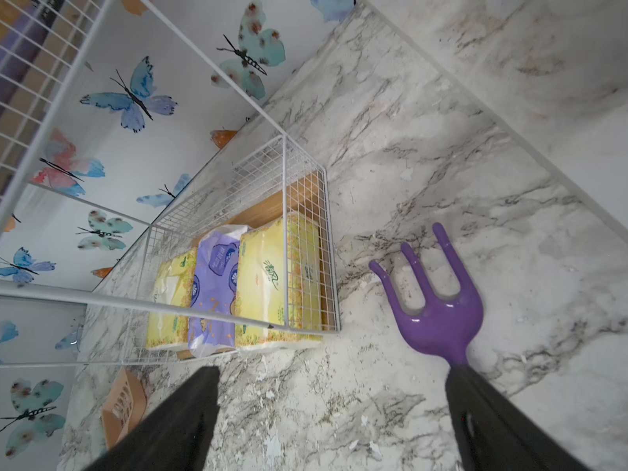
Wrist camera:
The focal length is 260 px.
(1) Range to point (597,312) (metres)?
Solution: Approx. 0.163 m
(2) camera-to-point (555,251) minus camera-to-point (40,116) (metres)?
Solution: Approx. 0.059 m
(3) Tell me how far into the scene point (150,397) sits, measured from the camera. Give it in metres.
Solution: Approx. 0.449 m
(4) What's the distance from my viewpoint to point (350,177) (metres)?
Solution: Approx. 0.325 m
